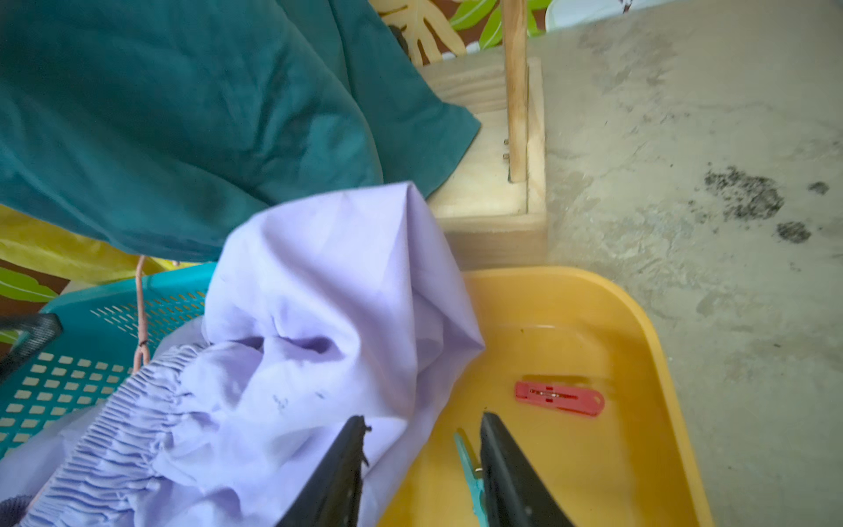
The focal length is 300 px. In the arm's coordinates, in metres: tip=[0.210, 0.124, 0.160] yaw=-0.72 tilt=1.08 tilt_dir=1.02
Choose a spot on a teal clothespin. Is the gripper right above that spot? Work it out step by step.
Teal clothespin: pixel (467, 466)
Going straight down, the gripper lands at: (483, 457)
Gap right in the picture ≈ -0.010 m
Gap up in the picture ≈ -0.005 m
Picture right, in the arm's axes = (cos(yaw), sin(yaw)) = (cos(-0.72), sin(-0.72)) = (0.752, -0.659)
Picture up, in the arm's axes = (-sin(yaw), cos(yaw)) = (0.659, 0.752)
Move = gap right × picture right + gap up × picture up = -0.010 × (0.752, -0.659) + (-0.005) × (0.659, 0.752) = (-0.011, 0.003) m
New position = tip + move = (0.210, 0.124) + (-0.011, 0.003) = (0.199, 0.127) m
Distance to move = √((-0.011)² + 0.003²) = 0.011 m
Lined up (within 0.02 m)? 0.011 < 0.02, so yes
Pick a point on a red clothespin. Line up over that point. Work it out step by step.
Red clothespin: pixel (559, 398)
Going straight down, the gripper lands at: (483, 457)
Gap right in the picture ≈ 0.058 m
Gap up in the picture ≈ 0.032 m
Picture right, in the arm's axes = (cos(yaw), sin(yaw)) = (cos(-0.72), sin(-0.72)) = (0.752, -0.659)
Picture up, in the arm's axes = (-sin(yaw), cos(yaw)) = (0.659, 0.752)
Move = gap right × picture right + gap up × picture up = 0.058 × (0.752, -0.659) + 0.032 × (0.659, 0.752) = (0.065, -0.014) m
New position = tip + move = (0.210, 0.124) + (0.065, -0.014) = (0.275, 0.110) m
Distance to move = √(0.065² + (-0.014)²) = 0.066 m
Lined up to begin with (within 0.02 m)? 0.066 ≥ 0.02, so no
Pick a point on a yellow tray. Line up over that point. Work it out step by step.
Yellow tray: pixel (638, 319)
Going straight down, the gripper lands at: (483, 457)
Gap right in the picture ≈ 0.103 m
Gap up in the picture ≈ 0.060 m
Picture right, in the arm's axes = (cos(yaw), sin(yaw)) = (cos(-0.72), sin(-0.72)) = (0.752, -0.659)
Picture up, in the arm's axes = (-sin(yaw), cos(yaw)) = (0.659, 0.752)
Move = gap right × picture right + gap up × picture up = 0.103 × (0.752, -0.659) + 0.060 × (0.659, 0.752) = (0.117, -0.023) m
New position = tip + move = (0.210, 0.124) + (0.117, -0.023) = (0.327, 0.101) m
Distance to move = √(0.117² + (-0.023)²) = 0.119 m
Lined up to begin with (within 0.02 m)? 0.119 ≥ 0.02, so no
